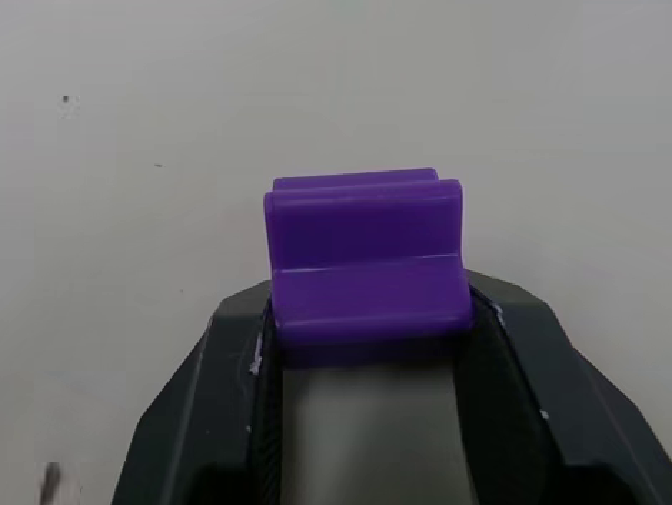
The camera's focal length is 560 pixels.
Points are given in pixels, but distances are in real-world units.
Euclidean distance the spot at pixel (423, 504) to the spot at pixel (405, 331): 1 inch.
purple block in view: Yes.
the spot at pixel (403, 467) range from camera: 3 inches.
